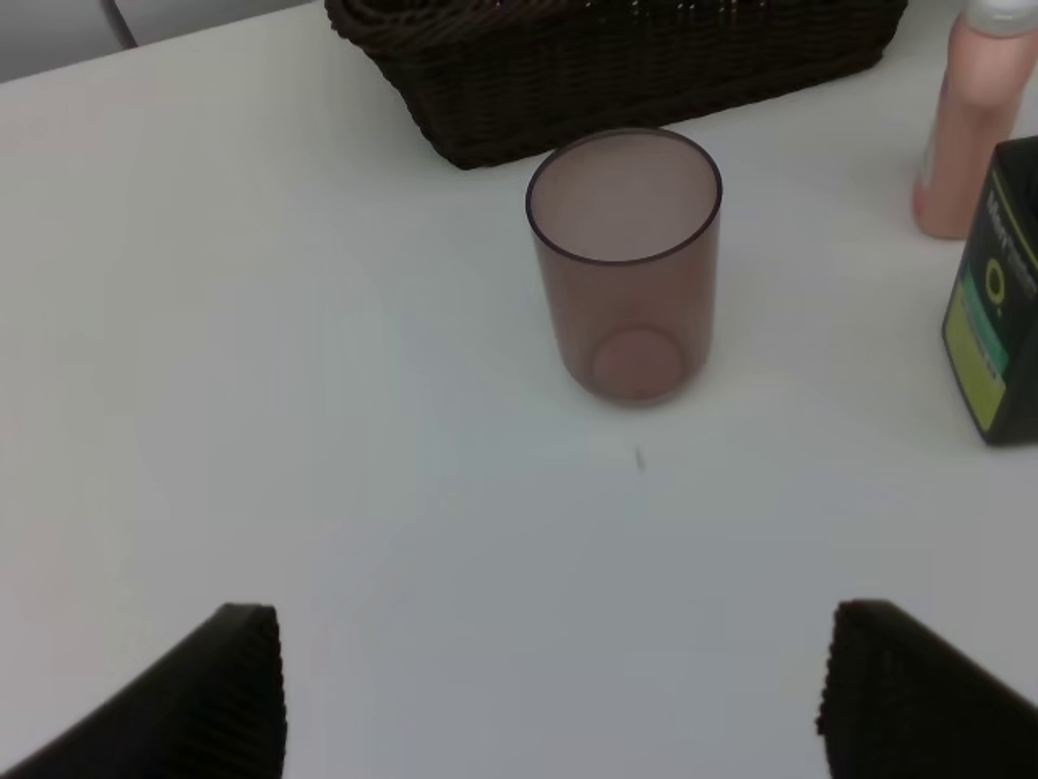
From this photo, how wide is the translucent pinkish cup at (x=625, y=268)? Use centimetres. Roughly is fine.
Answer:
About 6 cm
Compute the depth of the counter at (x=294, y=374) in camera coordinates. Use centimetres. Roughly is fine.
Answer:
About 44 cm
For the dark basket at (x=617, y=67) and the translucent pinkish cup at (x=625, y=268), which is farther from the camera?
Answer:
The dark basket
